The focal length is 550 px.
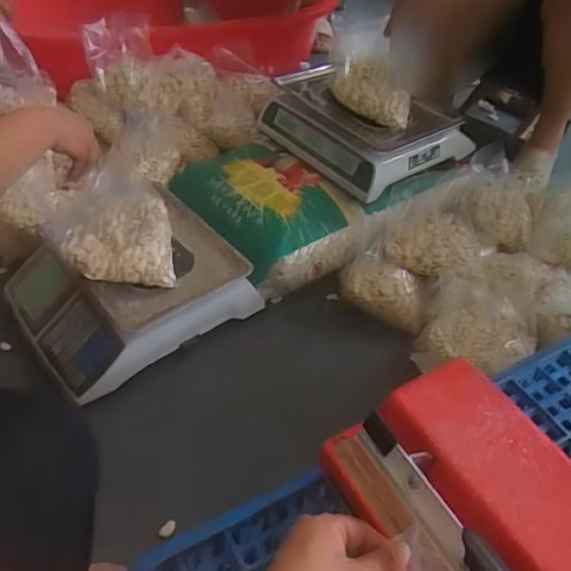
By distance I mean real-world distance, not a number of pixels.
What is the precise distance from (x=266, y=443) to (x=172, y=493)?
15.7 cm

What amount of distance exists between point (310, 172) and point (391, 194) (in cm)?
16.2

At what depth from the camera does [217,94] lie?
4.211 ft

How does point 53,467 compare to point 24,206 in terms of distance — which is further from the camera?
point 24,206

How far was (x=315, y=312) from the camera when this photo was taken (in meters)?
1.009

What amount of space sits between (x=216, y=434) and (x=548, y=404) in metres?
0.504

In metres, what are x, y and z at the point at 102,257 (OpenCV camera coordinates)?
(-0.284, -0.043, 0.855)

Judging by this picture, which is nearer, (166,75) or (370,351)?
(370,351)

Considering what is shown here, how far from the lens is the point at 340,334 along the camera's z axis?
0.980 metres

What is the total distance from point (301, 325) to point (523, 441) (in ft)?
1.957

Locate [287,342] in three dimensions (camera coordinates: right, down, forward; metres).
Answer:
(0.004, 0.101, 0.970)

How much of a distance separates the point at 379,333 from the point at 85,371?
0.490 m

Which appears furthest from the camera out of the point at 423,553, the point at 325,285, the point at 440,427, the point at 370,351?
the point at 325,285

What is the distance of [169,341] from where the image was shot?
0.873 m

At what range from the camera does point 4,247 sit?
1.067 metres

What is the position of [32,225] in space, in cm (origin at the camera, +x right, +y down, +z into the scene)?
(-46.8, -11.1, 101.9)

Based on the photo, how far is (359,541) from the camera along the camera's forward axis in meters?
0.381

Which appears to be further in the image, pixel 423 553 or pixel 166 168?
pixel 166 168

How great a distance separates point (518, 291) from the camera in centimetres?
98.6

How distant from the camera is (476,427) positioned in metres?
0.425

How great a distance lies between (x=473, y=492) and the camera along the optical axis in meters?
0.384

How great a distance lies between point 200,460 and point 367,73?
77.7 centimetres

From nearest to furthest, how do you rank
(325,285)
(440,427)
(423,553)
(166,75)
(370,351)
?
(423,553) → (440,427) → (370,351) → (325,285) → (166,75)
